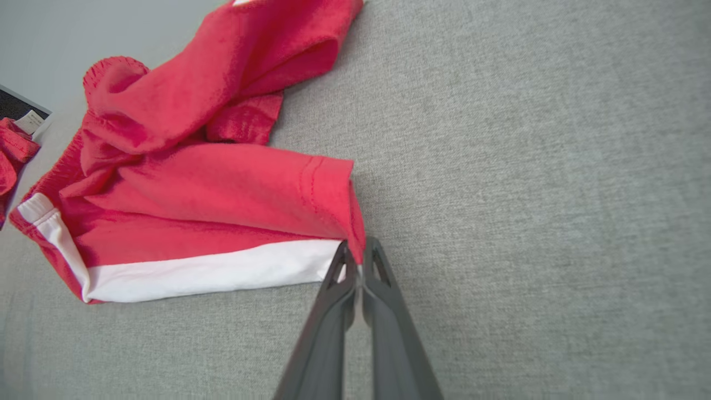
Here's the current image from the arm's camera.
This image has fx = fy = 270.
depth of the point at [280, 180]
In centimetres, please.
11.6 centimetres.
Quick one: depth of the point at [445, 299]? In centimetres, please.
10.8 centimetres.
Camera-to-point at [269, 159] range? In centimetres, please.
12.2 centimetres.
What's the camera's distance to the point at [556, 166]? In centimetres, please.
10.6 centimetres.
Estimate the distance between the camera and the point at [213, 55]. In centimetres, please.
13.0 centimetres.
